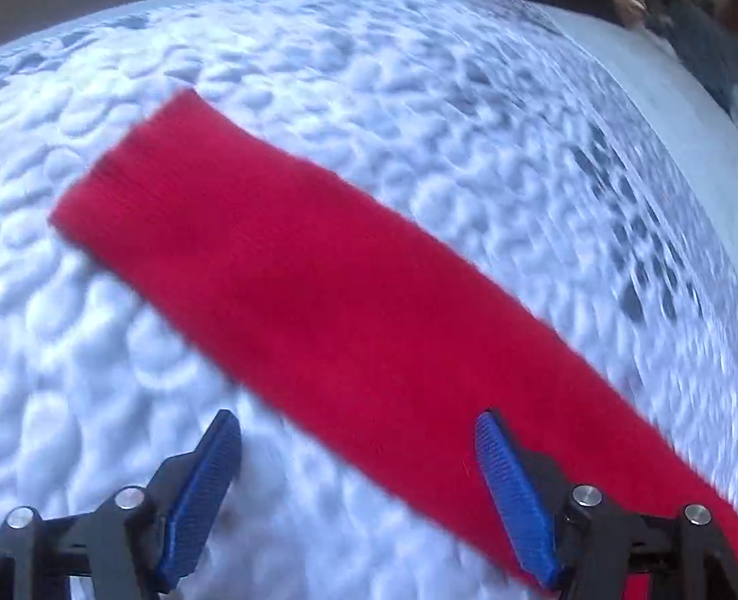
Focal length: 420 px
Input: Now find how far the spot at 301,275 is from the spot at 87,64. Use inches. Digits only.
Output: 5.8
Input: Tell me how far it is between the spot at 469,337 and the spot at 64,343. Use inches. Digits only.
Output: 5.7
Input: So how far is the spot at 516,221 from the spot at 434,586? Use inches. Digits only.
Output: 6.7
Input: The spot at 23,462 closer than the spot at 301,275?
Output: yes
